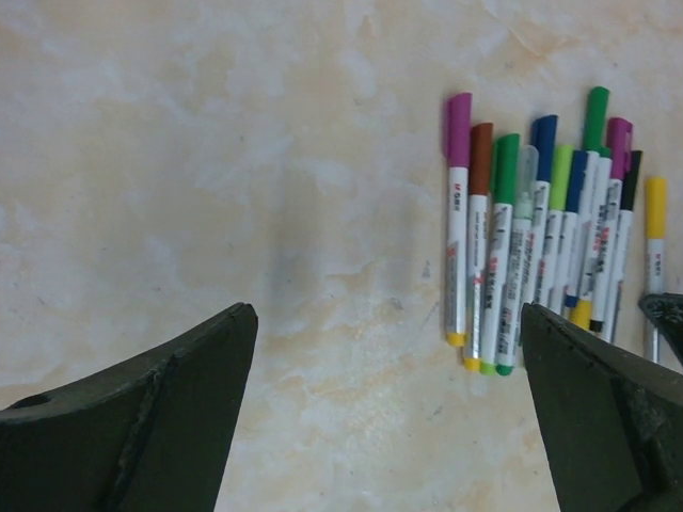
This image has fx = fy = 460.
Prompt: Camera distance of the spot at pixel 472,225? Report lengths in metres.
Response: Close to 0.254 m.

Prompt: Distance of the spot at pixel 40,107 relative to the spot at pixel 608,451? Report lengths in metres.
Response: Estimated: 0.237 m.

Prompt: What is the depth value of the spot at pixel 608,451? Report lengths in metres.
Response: Looks like 0.085 m.

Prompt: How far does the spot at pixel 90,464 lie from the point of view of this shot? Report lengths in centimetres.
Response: Looks like 7.1 cm.

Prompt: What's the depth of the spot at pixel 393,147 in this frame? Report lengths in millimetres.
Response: The camera is 248 mm from the spot at pixel 393,147.

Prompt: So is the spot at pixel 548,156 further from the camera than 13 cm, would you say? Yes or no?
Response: yes

